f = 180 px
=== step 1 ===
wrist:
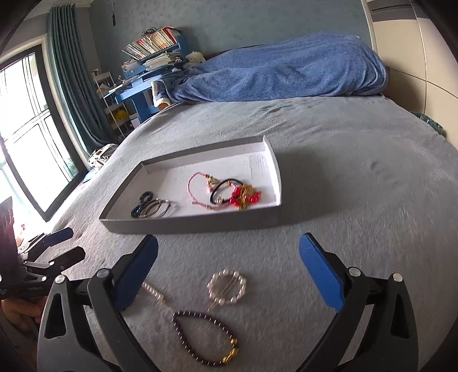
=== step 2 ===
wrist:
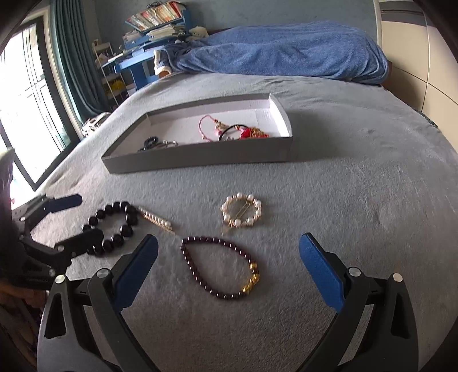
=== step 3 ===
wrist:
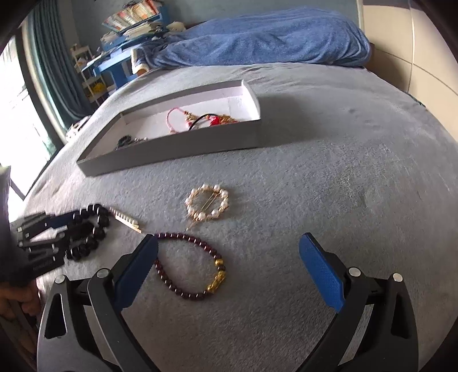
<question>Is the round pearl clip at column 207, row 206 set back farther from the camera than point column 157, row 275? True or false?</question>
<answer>true</answer>
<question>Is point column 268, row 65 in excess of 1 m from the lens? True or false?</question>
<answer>false</answer>
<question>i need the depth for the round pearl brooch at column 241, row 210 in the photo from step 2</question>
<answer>0.174 m</answer>
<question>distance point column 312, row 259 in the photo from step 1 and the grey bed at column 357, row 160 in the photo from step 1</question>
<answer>0.280 m</answer>
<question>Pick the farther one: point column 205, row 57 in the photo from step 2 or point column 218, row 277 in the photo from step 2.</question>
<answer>point column 205, row 57 in the photo from step 2</answer>
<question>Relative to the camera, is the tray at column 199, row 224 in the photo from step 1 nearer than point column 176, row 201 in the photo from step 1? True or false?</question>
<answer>true</answer>
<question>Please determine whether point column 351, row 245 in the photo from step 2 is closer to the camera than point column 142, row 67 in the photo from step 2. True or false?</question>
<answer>true</answer>
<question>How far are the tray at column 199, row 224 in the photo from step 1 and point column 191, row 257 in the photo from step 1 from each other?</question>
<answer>0.042 m</answer>
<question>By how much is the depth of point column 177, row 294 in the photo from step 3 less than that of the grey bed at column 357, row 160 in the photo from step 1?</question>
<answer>0.155 m</answer>
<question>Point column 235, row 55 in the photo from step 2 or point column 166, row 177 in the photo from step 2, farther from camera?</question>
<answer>point column 235, row 55 in the photo from step 2</answer>
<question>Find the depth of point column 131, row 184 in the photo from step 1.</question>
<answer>0.345 m</answer>
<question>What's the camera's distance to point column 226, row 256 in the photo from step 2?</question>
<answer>0.141 m</answer>
